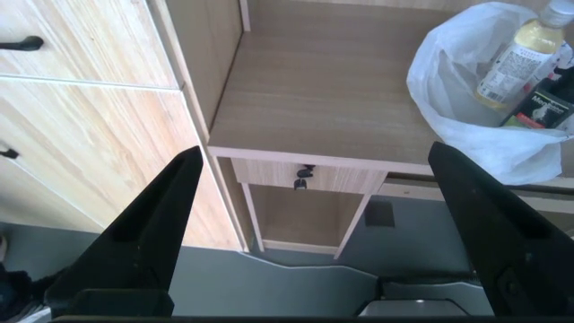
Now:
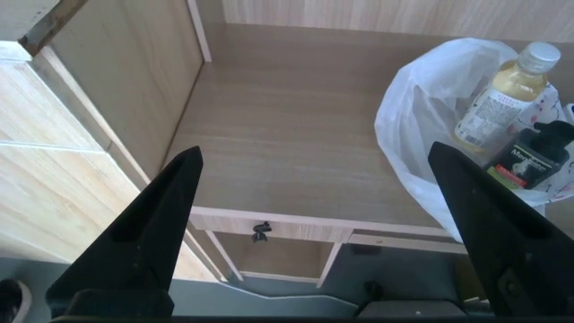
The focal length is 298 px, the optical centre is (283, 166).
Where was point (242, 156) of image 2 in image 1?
[286, 109]
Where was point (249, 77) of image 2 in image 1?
[286, 45]
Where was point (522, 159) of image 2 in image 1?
[542, 104]
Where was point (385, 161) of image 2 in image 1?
[414, 115]
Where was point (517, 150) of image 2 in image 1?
[537, 96]
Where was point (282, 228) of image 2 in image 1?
[321, 176]
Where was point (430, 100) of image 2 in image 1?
[454, 64]
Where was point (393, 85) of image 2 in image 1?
[422, 46]
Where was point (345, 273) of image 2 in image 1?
[361, 245]
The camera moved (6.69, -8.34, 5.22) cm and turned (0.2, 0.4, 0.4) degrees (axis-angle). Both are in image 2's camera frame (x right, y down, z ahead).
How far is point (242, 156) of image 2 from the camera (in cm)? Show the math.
In image 1: (286, 109)
Lens distortion: small
With the camera's turn undone = (286, 109) rotated by (-0.2, -0.4, -0.4) degrees = (284, 110)
Disparity in y = 110 - 156 = -46 px
Pixels from centre = 110 - 166 = -56 px
Depth = (focal length × move down - pixels from centre × move ahead) / disparity = (298 × (-8.34) - (-56) × 5.22) / (-46) = (-2485.32 - (-292.32)) / (-46) = -2193 / (-46) = 47.7 cm
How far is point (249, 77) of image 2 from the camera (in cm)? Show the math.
In image 1: (286, 45)
Lens distortion: small
With the camera's turn undone = (286, 45) rotated by (-0.2, -0.4, -0.4) degrees = (283, 46)
Disparity in x = 283 - 249 = 34 px
Pixels from centre = 283 - 283 = 0 px
Depth = (focal length × move right - pixels from centre × move ahead) / disparity = (298 × 6.69 - 0 × 5.22) / 34 = (1993.62 - 0) / 34 = 1993.62 / 34 = 58.6 cm
